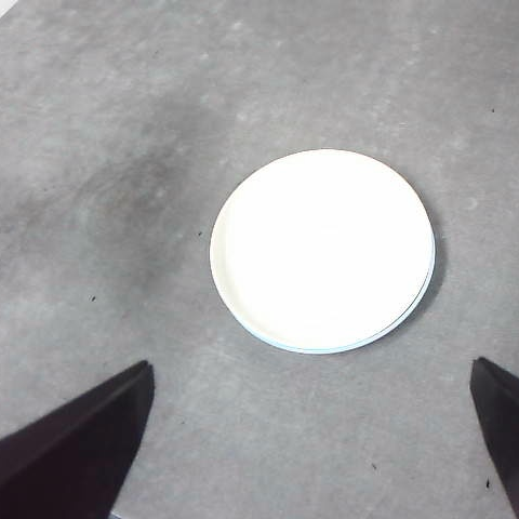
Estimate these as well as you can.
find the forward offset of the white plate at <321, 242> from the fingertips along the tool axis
Roughly 13.4 inches
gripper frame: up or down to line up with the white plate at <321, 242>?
Down
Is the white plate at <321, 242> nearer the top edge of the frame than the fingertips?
Yes
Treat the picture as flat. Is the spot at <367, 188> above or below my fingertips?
Above
